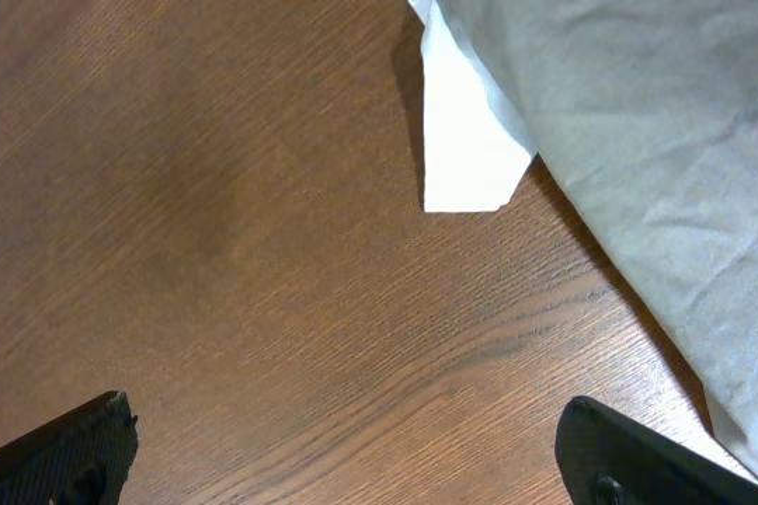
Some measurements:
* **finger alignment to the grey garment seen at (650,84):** right: 13.8 cm; up: 5.5 cm
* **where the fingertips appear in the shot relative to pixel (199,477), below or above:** above
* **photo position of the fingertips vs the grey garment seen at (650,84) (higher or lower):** lower
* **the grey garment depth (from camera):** 20.5 cm
